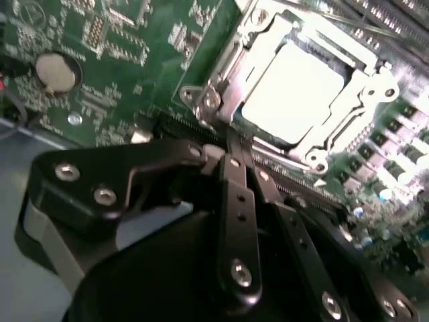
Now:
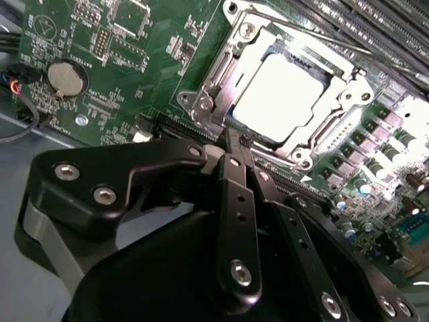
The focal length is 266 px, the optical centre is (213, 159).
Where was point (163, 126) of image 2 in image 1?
[165, 125]
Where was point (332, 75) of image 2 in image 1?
[353, 69]
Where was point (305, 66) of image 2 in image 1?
[324, 59]
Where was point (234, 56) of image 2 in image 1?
[244, 47]
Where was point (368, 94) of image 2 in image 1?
[392, 91]
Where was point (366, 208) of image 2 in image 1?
[384, 215]
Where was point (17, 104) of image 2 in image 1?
[4, 101]
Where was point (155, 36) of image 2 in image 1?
[156, 25]
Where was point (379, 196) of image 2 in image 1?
[399, 202]
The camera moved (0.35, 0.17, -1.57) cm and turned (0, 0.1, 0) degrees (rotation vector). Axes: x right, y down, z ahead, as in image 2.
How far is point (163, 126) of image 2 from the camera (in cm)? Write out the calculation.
Same point in image 1: (165, 125)
Lens distortion: small
With the camera's turn undone = (165, 125) rotated by (0, -0.1, 0) degrees = (165, 125)
Shift in x = 165 − 163 = 2 px, too small to triangulate
Depth ≈ 16.5 cm
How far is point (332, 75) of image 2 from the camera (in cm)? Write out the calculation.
Same point in image 1: (353, 69)
Lens distortion: small
With the camera's turn undone = (353, 69) rotated by (0, -0.1, 0) degrees = (352, 69)
Shift in x = 352 − 332 = 20 px
Pixels from centre = 352 − 213 = 139 px
Depth = (focal length × move right − pixels from centre × move ahead) / shift = (266 × 0.35 − 139 × (-1.57)) / 20 = (93.1 − (-218.23)) / 20 = 311.33 / 20 = 15.6 cm
